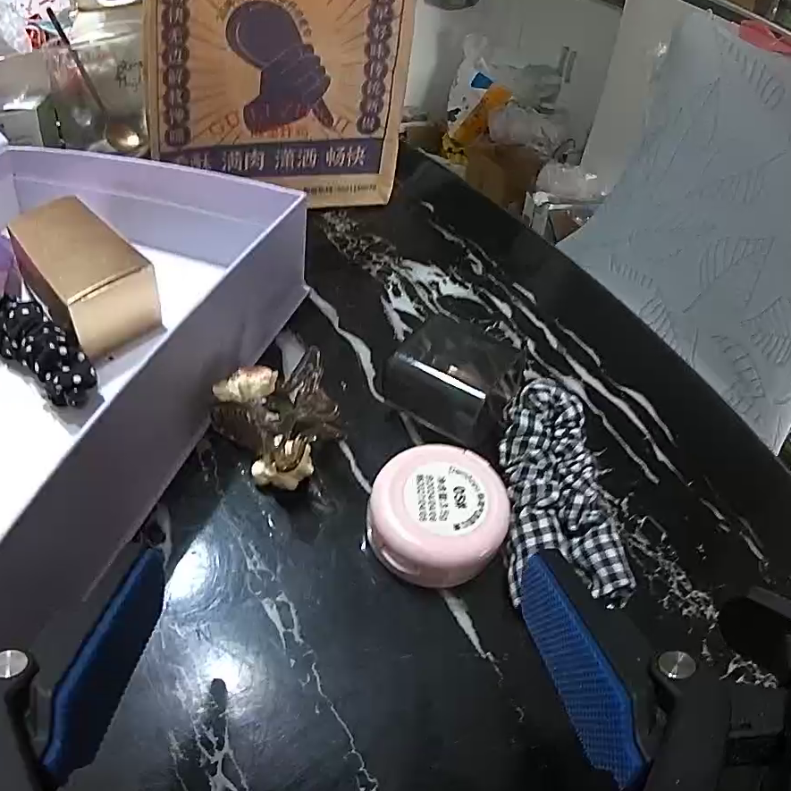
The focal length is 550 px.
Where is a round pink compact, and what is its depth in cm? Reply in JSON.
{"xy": [436, 523], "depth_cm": 17.5}
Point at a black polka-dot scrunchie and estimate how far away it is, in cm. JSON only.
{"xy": [19, 329], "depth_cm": 21.4}
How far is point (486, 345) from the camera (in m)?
0.212
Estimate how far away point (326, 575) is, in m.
0.184
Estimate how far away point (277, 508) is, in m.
0.200
